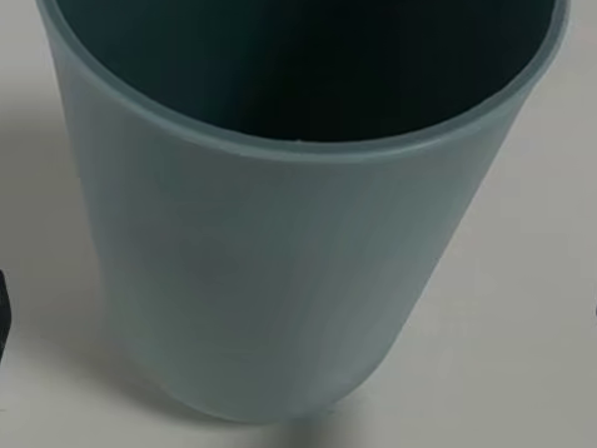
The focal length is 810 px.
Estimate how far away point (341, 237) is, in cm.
10.8
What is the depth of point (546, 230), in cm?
22.1
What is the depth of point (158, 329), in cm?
15.1
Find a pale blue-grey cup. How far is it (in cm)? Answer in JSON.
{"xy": [304, 5], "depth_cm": 16.0}
